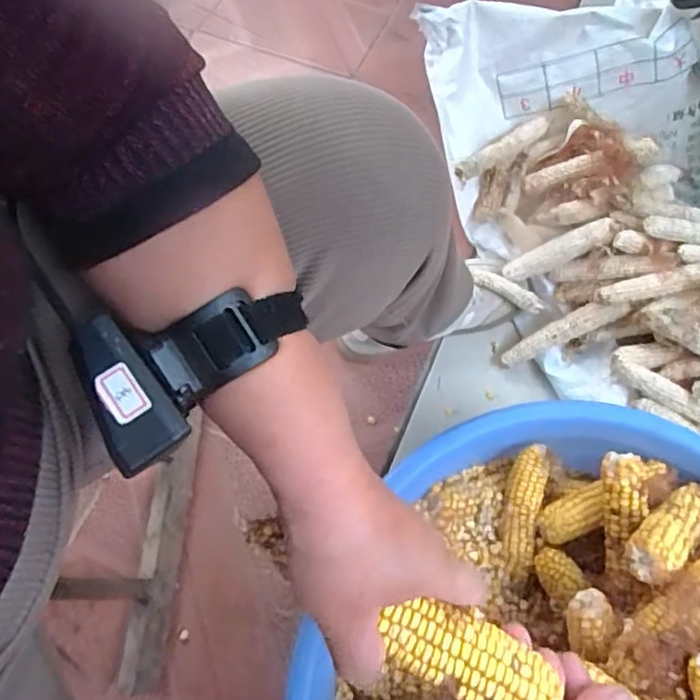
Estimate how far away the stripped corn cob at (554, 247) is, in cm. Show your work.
Endpoints: (507, 278), (615, 222)
Real span ≈ 15.3 cm
Span in pixels = √((615 − 507)² + (278 − 222)²) = 122 px
Focal length ≈ 590 px
Distance = focal length × real span ÷ span in pixels = 590 × 15.3 ÷ 122 = 74.0 cm
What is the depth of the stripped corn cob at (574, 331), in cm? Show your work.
Endpoints: (502, 363), (627, 303)
Real span ≈ 17.5 cm
Span in pixels = √((627 − 502)² + (363 − 303)²) = 139 px
Distance = focal length × real span ÷ span in pixels = 590 × 17.5 ÷ 139 = 74.3 cm
